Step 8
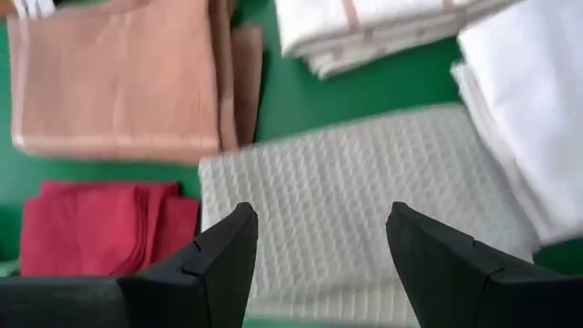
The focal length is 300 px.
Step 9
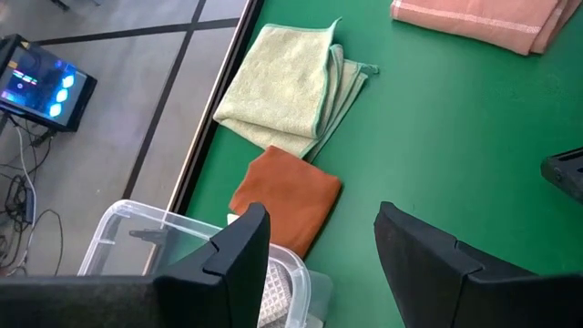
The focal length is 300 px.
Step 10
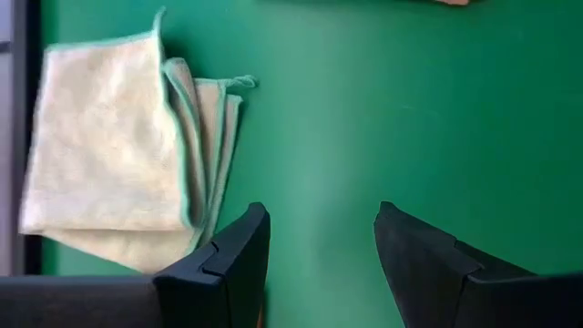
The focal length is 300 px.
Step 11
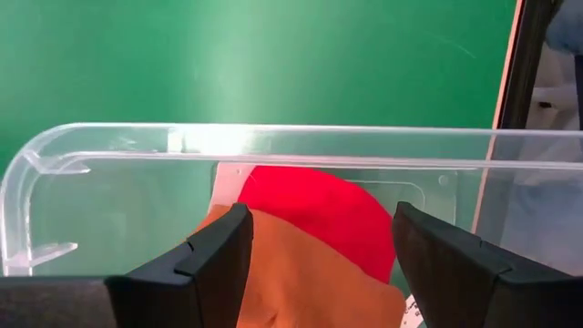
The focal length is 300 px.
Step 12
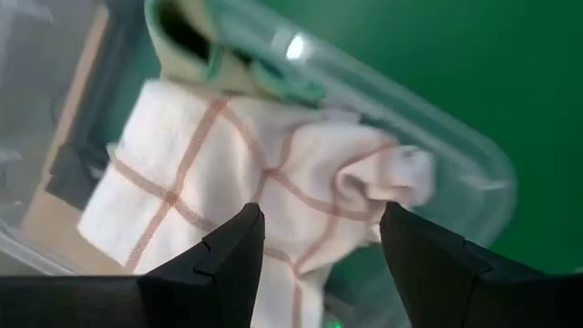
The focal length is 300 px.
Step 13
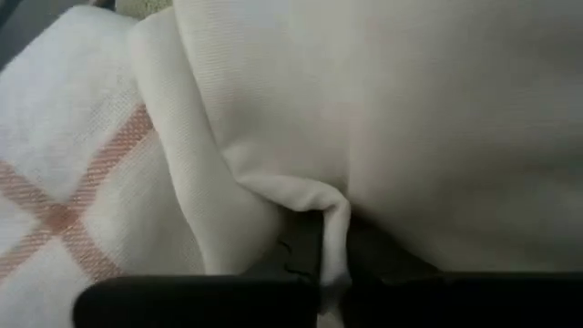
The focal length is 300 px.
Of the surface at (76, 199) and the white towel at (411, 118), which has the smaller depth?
the white towel at (411, 118)
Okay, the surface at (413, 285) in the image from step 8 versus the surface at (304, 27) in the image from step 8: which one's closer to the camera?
the surface at (413, 285) in the image from step 8
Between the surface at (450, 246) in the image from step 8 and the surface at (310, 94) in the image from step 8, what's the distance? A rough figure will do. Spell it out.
nineteen centimetres
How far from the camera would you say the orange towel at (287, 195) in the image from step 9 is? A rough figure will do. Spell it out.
thirty-nine centimetres
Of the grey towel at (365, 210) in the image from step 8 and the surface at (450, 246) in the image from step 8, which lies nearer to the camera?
the surface at (450, 246) in the image from step 8
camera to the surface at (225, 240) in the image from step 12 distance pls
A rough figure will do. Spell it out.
seven centimetres
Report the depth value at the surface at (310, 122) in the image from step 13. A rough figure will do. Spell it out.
nine centimetres
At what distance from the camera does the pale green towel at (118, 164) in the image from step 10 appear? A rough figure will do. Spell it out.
twenty-seven centimetres
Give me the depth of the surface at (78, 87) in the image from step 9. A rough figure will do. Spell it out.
two hundred forty-nine centimetres
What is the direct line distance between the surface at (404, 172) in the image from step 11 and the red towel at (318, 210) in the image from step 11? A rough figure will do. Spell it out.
nine centimetres
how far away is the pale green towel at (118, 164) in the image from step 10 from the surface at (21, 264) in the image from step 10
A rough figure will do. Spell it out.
sixteen centimetres
